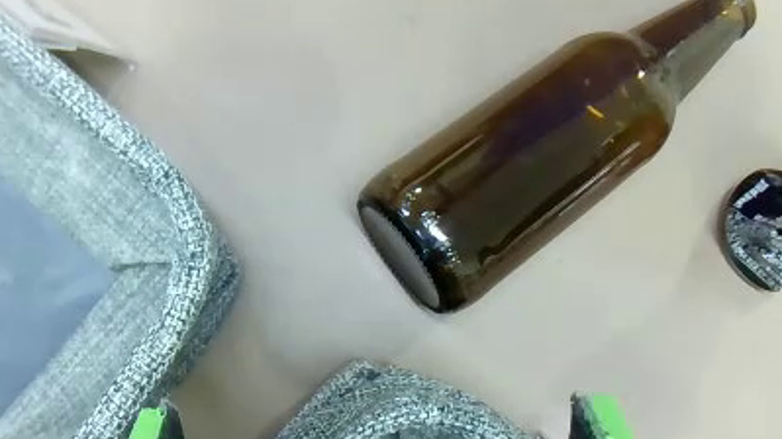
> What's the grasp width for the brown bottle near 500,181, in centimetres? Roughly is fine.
Approximately 5 cm.
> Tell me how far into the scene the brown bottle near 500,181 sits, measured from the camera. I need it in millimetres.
Depth: 221 mm.
